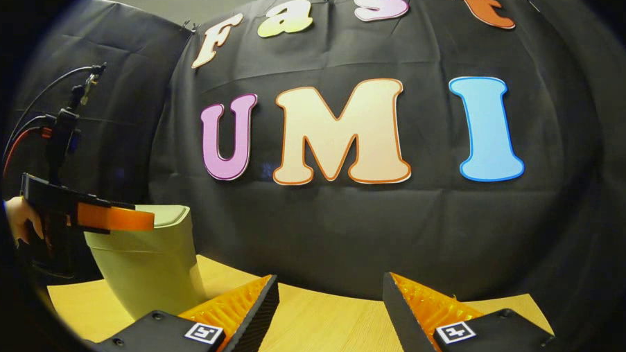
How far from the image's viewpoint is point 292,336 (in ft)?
1.077

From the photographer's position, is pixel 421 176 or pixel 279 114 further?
pixel 279 114

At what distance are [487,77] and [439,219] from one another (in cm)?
43.2

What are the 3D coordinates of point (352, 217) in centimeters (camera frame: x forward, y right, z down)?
(52.4, 9.3, 10.9)

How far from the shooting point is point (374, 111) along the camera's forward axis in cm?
50.8

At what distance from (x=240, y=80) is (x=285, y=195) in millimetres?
487

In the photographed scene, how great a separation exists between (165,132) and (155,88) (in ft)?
0.887

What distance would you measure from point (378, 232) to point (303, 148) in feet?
0.973

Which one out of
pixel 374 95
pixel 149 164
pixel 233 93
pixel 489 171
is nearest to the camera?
pixel 489 171

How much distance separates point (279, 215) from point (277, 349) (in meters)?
0.399

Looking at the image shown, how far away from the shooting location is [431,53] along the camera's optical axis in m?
0.460

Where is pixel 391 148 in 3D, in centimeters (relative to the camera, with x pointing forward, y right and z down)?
(48.8, 17.4, -7.3)

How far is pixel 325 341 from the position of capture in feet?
1.025

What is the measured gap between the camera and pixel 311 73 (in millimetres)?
594

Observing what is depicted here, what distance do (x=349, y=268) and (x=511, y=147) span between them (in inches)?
20.83

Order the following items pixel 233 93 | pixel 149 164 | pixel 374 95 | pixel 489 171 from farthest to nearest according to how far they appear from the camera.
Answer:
pixel 149 164 → pixel 233 93 → pixel 374 95 → pixel 489 171

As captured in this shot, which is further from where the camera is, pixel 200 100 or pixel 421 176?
pixel 200 100

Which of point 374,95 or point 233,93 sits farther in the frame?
point 233,93

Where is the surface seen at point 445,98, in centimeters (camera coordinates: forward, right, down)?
(44.5, 30.5, -21.8)

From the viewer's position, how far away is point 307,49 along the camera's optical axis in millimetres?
613

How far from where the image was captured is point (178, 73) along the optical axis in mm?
828

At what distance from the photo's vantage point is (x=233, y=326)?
3.00 inches

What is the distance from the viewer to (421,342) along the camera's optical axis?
0.194ft
